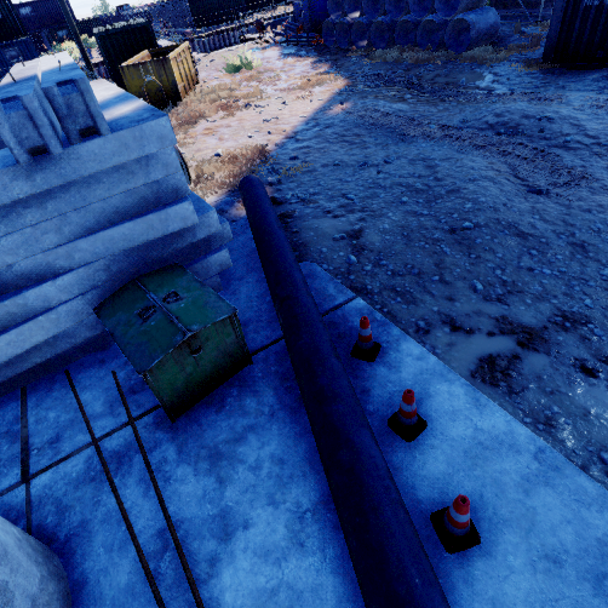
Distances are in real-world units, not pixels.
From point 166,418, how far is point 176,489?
0.77 m

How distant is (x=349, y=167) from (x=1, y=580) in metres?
7.65

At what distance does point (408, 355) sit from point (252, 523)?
220 cm

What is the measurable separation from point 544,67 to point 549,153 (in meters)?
5.80

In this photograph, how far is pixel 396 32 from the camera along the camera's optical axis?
594 inches

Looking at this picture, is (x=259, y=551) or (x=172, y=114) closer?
(x=259, y=551)

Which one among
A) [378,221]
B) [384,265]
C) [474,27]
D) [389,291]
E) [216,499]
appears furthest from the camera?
[474,27]

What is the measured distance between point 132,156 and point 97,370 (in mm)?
2555

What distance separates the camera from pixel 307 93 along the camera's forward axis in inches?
506

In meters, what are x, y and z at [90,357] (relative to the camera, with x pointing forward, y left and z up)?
(4.77, 2.71, -0.67)

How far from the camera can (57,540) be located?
127 inches

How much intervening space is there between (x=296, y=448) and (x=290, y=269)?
2129 mm

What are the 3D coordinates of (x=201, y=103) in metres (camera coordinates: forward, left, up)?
(13.16, 3.64, 7.12)

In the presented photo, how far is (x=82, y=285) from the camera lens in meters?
4.24

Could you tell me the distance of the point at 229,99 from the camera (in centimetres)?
1382

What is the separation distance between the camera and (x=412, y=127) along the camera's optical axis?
881 cm

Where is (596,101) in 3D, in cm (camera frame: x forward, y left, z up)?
(825, -604, 424)

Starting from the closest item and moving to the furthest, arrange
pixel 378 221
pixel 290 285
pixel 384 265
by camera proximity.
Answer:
pixel 290 285 < pixel 384 265 < pixel 378 221

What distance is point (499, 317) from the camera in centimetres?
446

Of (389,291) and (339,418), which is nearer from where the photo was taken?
(339,418)

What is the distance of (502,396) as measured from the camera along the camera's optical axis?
375cm

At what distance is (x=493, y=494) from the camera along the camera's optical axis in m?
3.15

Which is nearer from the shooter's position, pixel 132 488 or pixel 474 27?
pixel 132 488
